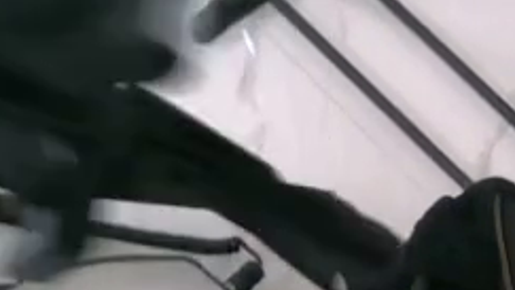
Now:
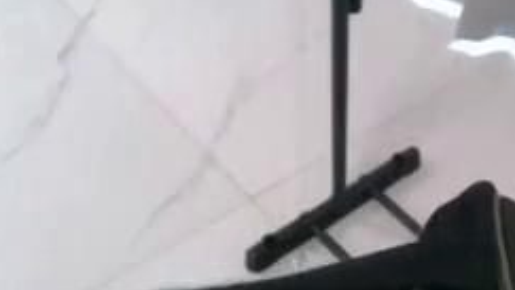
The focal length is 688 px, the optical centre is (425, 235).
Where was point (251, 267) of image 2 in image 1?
[198, 37]
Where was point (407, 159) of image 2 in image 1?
out of view
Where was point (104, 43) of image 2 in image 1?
out of view
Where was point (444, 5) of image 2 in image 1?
out of view
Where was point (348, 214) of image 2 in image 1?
out of view
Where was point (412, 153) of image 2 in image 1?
out of view
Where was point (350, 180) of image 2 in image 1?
out of view
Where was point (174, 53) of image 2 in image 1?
out of view
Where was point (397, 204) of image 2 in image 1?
out of view
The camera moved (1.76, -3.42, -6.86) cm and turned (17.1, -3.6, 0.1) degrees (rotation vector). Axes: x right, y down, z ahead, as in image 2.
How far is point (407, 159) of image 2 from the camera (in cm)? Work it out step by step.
Same point in image 1: out of view, so can't triangulate
Depth ≈ 135.2 cm
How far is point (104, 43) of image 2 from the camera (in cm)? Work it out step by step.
Same point in image 1: out of view, so can't triangulate
Depth ≈ 148.2 cm
